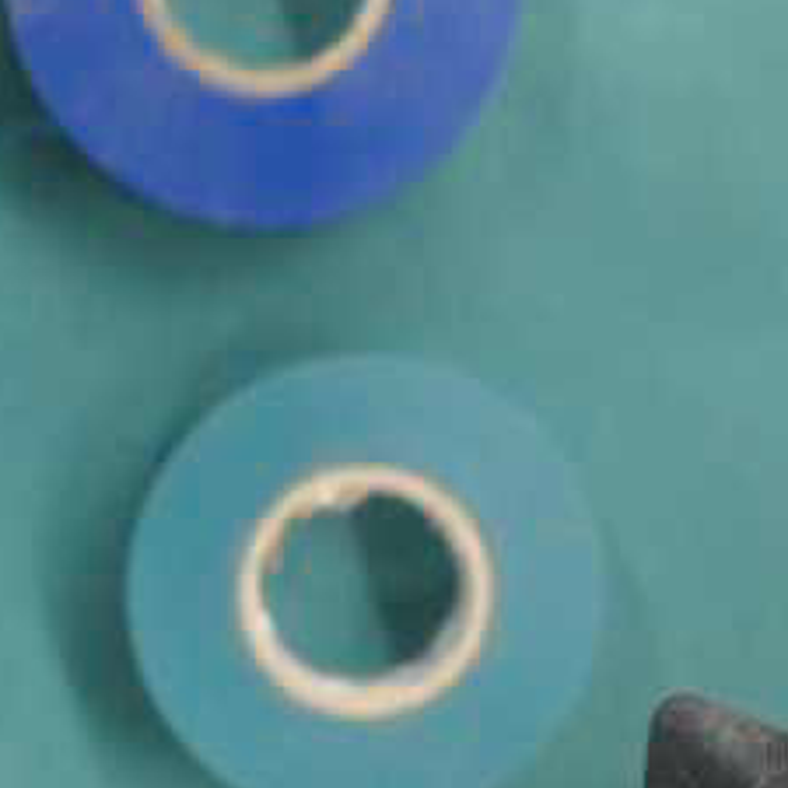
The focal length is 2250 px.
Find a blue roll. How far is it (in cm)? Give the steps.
Location: (299, 145)
Edges: (15, 38), (509, 38)
Size in the image = 509 - 15 = 494 px
Physical size: about 7.2 cm
Distance = focal length * physical size / size in the image = 2250 * 7.2 / 494 = 32.8 cm
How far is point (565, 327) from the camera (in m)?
0.351
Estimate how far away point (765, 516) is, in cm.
35.4
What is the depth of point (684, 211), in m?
0.349
